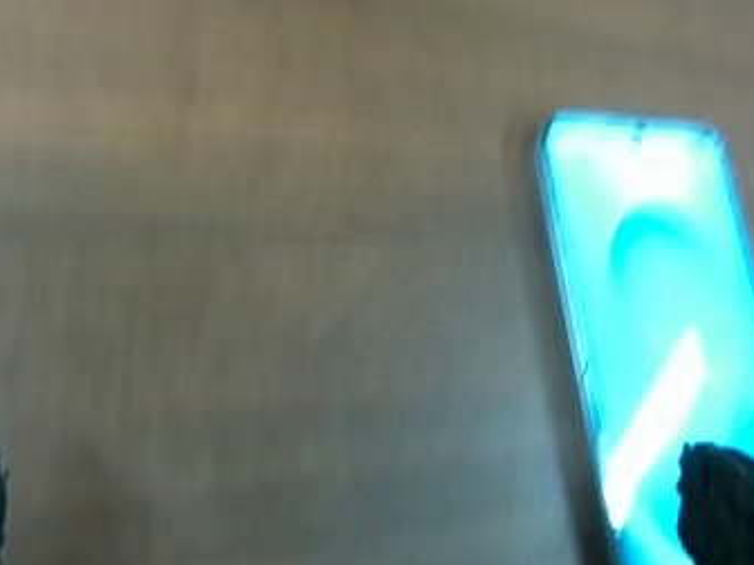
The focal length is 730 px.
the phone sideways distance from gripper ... 0.084m right
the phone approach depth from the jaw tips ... 0.106m
